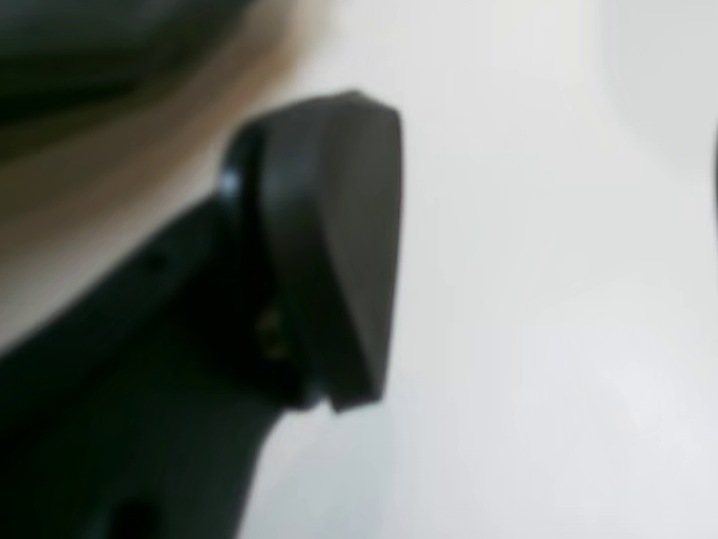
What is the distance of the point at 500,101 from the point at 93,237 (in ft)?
0.336

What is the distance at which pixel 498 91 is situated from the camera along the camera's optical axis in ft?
0.644

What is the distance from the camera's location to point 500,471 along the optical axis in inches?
7.59

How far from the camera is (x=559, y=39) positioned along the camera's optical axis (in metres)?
0.200

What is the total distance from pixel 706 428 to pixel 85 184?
0.173m

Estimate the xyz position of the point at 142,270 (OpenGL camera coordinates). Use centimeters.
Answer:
(-2.1, 0.0, -8.5)

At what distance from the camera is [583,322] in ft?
0.648

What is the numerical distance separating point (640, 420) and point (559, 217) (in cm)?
6.2

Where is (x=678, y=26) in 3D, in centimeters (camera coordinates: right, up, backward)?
(9.7, 7.5, -20.6)

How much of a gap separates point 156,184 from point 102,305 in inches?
4.25

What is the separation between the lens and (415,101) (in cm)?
19.3

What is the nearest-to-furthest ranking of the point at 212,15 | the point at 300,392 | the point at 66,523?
the point at 66,523 → the point at 300,392 → the point at 212,15

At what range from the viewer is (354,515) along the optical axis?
0.187 metres

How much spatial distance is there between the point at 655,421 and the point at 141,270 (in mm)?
162

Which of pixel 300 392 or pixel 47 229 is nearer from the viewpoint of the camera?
pixel 300 392

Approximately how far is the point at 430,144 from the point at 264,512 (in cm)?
9.6

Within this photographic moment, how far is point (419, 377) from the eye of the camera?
191mm

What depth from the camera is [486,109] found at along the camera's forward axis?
0.196m

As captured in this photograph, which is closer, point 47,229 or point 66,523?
point 66,523

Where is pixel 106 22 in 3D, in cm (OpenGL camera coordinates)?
(-5.0, 5.1, -16.5)

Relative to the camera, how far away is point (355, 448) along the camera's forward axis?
0.188 m

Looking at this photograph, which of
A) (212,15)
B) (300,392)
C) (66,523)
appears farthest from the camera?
(212,15)

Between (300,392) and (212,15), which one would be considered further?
(212,15)
